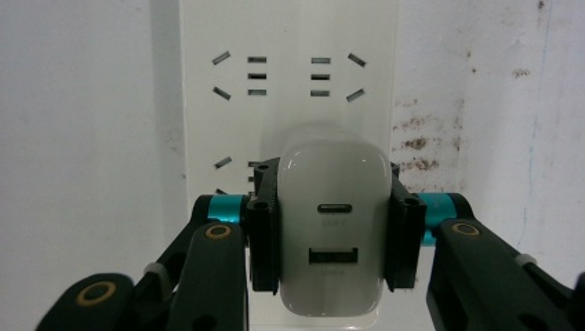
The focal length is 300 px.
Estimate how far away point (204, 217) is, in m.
0.08
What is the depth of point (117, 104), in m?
0.15
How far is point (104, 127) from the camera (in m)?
0.15
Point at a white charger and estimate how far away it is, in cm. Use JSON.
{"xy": [335, 170], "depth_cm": 8.0}
